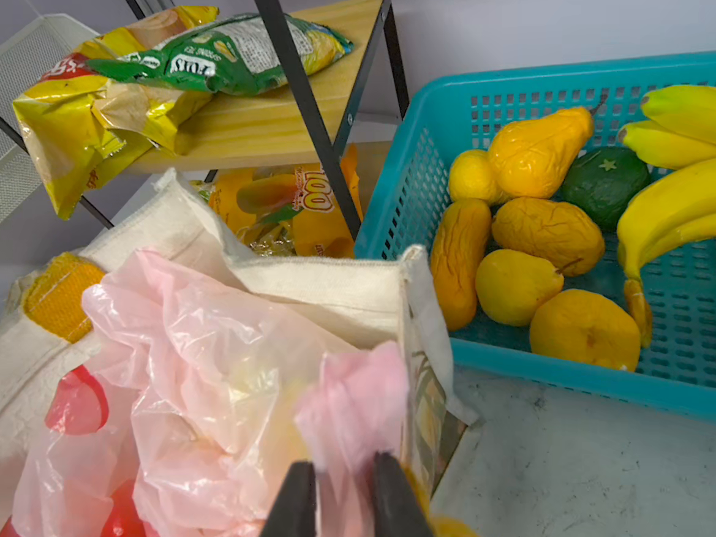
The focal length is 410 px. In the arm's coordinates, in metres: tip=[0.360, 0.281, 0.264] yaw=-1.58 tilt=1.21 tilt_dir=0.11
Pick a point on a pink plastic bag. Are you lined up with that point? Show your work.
Pink plastic bag: pixel (352, 411)
Spot straight below the gripper: (333, 479)
Error right in the picture ≈ 0.008 m
Error up in the picture ≈ 0.009 m
Picture right, in the arm's axes = (cos(yaw), sin(yaw)) = (cos(-1.58), sin(-1.58)) = (-0.009, -1.000)
Picture up, in the arm's axes = (-sin(yaw), cos(yaw)) = (1.000, -0.009)
Move = error right * picture right + error up * picture up = 0.008 * (-0.009, -1.000) + 0.009 * (1.000, -0.009) = (0.009, -0.008) m
Goal = tip + move = (0.360, 0.281) + (0.009, -0.008) = (0.369, 0.273) m
Length of the move = sqrt(0.009^2 + (-0.008)^2) = 0.012 m
Lined up (within 0.02 m)? 0.012 < 0.02, so yes
